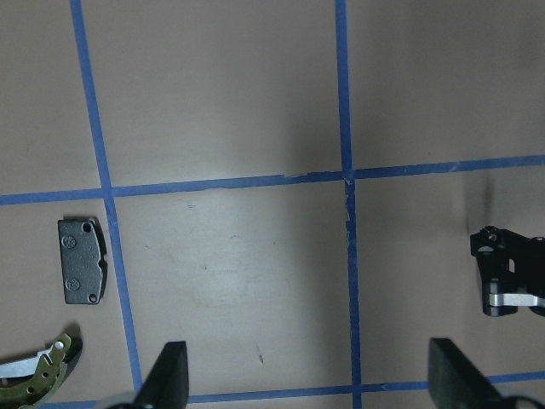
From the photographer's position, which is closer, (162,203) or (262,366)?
(162,203)

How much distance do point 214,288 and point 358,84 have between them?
0.249 meters

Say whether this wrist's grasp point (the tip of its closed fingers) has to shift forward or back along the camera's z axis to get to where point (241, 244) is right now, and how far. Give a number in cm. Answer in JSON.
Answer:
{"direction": "forward", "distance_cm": 24.3}

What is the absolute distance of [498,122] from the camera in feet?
1.237

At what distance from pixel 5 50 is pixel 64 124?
84 millimetres

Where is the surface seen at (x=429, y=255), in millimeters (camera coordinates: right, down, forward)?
(159, 50, 405)

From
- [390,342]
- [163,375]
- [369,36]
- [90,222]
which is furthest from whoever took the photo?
[390,342]

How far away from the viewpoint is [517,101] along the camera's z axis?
37.3 centimetres

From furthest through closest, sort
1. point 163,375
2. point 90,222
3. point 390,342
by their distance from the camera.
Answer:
point 390,342 → point 90,222 → point 163,375

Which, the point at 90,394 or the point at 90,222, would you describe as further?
the point at 90,394

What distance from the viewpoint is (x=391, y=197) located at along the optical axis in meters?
0.393

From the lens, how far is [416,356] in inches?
16.88

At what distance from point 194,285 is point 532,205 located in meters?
0.352

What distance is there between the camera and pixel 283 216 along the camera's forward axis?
397 millimetres

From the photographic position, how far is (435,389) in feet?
0.457

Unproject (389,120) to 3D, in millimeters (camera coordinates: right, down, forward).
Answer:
(110, -82, 377)

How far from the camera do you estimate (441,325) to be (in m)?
0.421

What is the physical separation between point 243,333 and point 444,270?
0.722 ft

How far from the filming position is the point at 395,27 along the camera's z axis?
0.361 m

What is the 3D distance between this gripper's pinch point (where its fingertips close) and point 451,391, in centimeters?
5.6

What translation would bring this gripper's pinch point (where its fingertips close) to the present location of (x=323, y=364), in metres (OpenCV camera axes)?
(0.040, 0.115, 0.271)

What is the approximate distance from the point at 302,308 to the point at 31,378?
0.296 metres

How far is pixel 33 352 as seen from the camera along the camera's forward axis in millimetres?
430

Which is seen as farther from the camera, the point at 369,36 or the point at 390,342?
the point at 390,342

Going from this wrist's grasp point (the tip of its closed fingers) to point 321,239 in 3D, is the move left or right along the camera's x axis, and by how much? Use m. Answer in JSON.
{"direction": "right", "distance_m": 0.035}

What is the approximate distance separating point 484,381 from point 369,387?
0.359 metres

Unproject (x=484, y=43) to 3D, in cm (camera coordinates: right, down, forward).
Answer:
(19.4, -15.0, 36.3)
